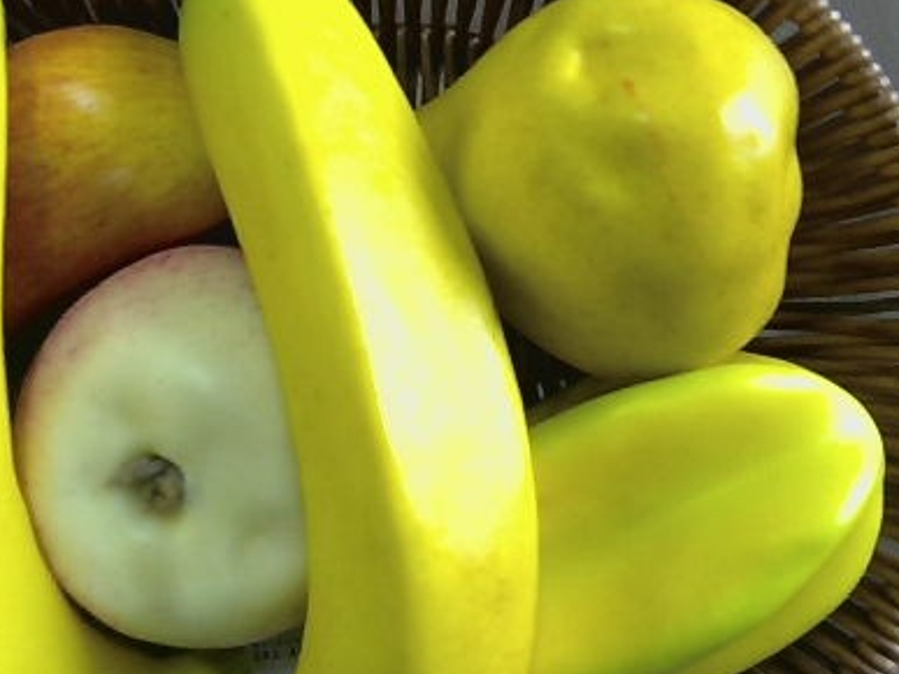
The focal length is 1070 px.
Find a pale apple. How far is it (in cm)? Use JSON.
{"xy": [154, 433], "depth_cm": 19.5}
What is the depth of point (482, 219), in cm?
19.4
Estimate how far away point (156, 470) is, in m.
0.196
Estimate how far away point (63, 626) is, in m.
0.199
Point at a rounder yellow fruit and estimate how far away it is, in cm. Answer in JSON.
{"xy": [612, 147], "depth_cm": 17.9}
